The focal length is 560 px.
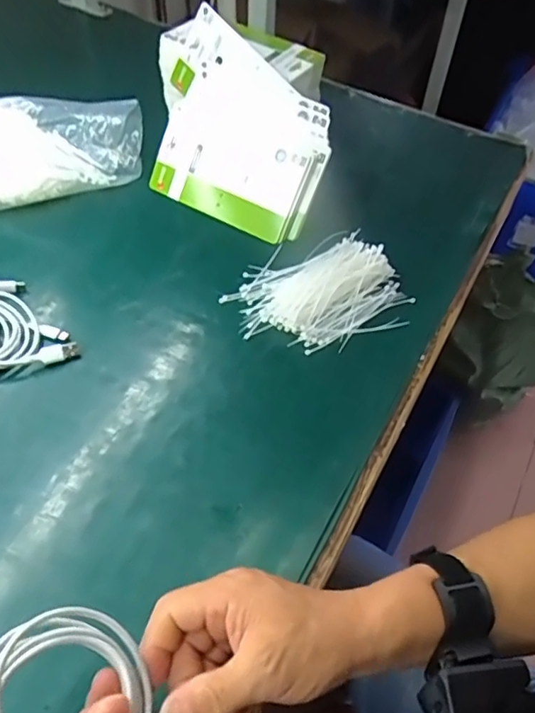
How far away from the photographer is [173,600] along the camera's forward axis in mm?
316

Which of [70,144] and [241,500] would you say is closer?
[241,500]

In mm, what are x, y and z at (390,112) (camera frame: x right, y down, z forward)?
(190, -365, 891)

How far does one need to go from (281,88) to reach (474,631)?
606 mm

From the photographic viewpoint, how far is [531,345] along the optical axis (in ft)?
3.599

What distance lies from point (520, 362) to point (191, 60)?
0.796 meters

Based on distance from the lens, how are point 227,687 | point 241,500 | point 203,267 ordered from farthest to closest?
point 203,267 → point 241,500 → point 227,687

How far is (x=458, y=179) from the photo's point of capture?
3.030 feet

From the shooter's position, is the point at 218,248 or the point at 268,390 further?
the point at 218,248

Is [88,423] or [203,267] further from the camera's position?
[203,267]

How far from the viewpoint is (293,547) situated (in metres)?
0.426

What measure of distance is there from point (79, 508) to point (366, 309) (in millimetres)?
334

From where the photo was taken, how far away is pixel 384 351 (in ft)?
1.910

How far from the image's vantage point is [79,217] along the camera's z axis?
0.679 meters

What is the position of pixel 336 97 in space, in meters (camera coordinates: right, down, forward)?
(0.106, -0.377, 0.874)

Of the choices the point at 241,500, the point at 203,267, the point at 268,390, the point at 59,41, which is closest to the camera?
the point at 241,500

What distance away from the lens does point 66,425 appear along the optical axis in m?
0.494

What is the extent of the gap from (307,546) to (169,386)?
7.69 inches

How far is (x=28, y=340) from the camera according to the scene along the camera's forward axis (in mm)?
558

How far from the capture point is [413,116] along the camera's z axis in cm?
87.4

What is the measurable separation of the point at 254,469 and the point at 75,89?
87.6cm

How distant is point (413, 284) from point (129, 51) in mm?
629

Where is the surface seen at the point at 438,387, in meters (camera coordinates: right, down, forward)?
(0.352, 0.066, 1.127)
